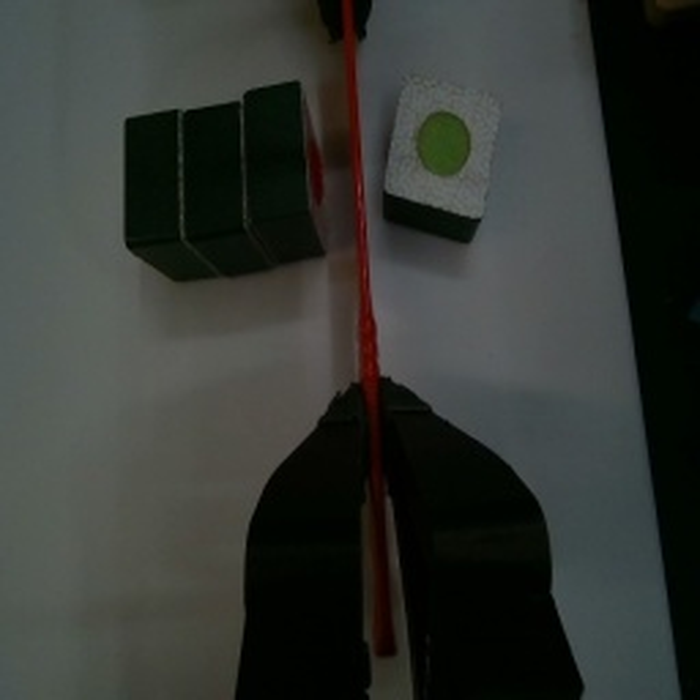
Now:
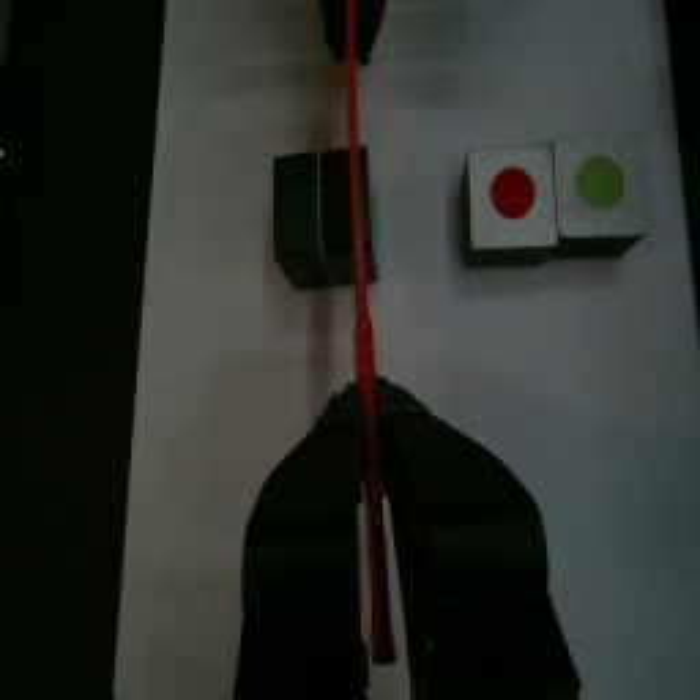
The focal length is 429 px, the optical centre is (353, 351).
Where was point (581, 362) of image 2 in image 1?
[511, 349]
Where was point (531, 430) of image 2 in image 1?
hidden
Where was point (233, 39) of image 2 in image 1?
out of view
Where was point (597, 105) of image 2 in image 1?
[524, 31]
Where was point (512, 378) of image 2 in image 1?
[430, 376]
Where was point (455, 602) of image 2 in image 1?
on the gripper
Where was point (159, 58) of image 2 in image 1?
out of view
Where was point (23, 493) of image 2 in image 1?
out of view
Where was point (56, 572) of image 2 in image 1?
out of view
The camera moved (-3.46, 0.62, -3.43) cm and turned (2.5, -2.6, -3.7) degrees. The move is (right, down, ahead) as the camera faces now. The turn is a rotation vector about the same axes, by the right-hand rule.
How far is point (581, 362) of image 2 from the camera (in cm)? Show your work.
In image 1: (511, 349)
Lens distortion: small
Corrected for the turn = (511, 349) rotated by (-2.5, 2.6, 3.7) degrees = (533, 379)
Disparity in x = 533 - 581 = -48 px
Pixels from centre = 533 - 353 = 180 px
Depth = (focal length * move right - pixels from centre * move ahead) / disparity = (429 * (-3.46) - 180 * (-3.43)) / (-48) = (-1484.34 - (-617.4)) / (-48) = -866.94 / (-48) = 18.1 cm
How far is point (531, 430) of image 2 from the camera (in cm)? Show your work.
In image 1: hidden, so can't triangulate
Depth ~ 17.6 cm
